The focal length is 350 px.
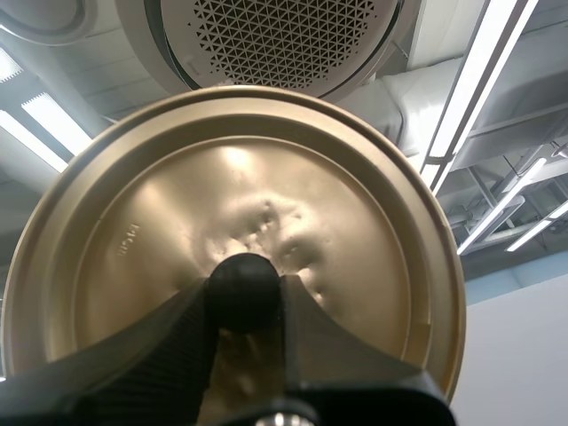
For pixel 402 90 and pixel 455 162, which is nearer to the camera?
pixel 402 90

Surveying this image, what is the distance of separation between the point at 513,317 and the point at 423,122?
1813 millimetres

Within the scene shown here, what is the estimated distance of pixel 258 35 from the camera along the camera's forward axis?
1.152 metres

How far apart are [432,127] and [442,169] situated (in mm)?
300

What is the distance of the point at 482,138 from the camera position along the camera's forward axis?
2401 mm

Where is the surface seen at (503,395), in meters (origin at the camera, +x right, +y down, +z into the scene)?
(0.301, 0.259, 0.481)

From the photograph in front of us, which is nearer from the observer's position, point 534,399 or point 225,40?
point 534,399

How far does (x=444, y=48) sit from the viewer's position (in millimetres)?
2143

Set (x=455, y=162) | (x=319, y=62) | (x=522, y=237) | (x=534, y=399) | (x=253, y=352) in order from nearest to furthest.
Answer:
(x=253, y=352) → (x=534, y=399) → (x=319, y=62) → (x=455, y=162) → (x=522, y=237)

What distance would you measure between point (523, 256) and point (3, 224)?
249.71 inches

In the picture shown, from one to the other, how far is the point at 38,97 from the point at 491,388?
152.5 cm

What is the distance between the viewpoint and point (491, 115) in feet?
7.231

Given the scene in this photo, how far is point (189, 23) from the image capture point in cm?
107.1

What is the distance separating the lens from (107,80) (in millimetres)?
2016

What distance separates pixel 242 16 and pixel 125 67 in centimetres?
122.3

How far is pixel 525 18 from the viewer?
1455 mm

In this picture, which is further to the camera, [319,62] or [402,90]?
[402,90]

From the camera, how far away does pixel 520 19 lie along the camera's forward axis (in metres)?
1.448

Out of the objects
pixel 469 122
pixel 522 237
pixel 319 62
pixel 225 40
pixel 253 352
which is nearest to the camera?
pixel 253 352

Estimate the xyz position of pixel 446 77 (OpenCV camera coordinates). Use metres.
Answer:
(0.986, -0.847, 2.158)

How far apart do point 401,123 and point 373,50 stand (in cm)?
79.5

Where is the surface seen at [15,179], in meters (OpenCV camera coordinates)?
(-1.724, -0.202, 2.142)

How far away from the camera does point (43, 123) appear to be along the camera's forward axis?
129.5 centimetres
